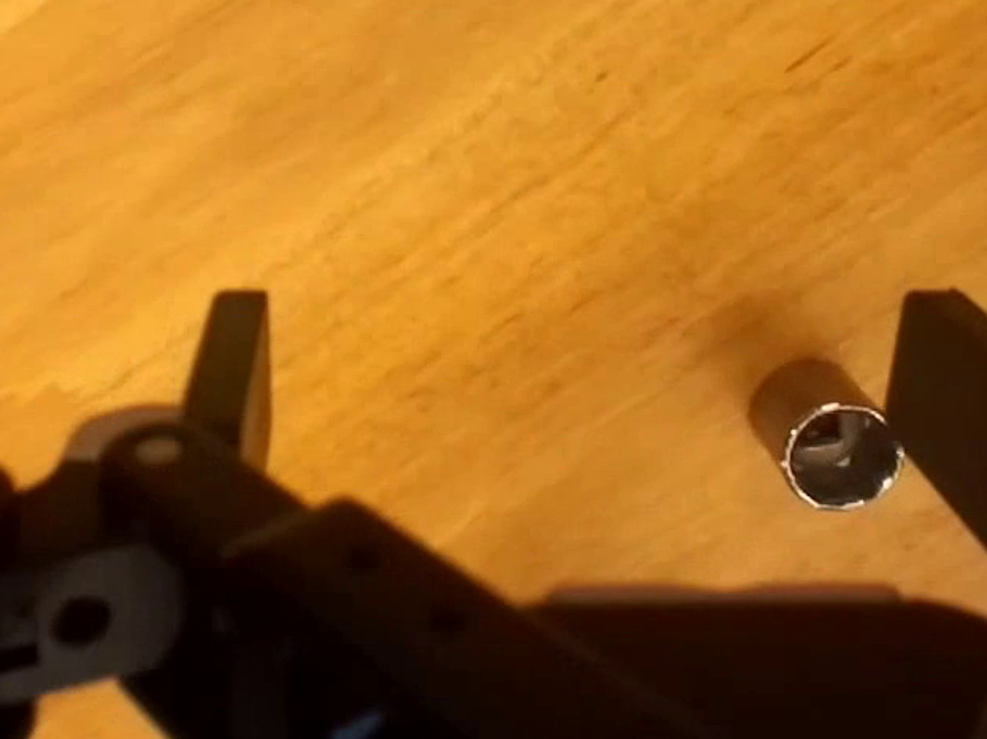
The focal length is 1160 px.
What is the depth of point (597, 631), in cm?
9.0
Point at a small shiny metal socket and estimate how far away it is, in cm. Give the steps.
Location: (824, 436)
Opposite edges: (782, 366), (867, 502)
Apparent span = sqrt((867 - 782)^2 + (502 - 366)^2) = 160 px
Physical span: about 3.6 cm
Distance = focal length * physical span / apparent span = 1160 * 3.6 / 160 = 26.1 cm
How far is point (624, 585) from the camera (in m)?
0.300
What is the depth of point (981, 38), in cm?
26.6
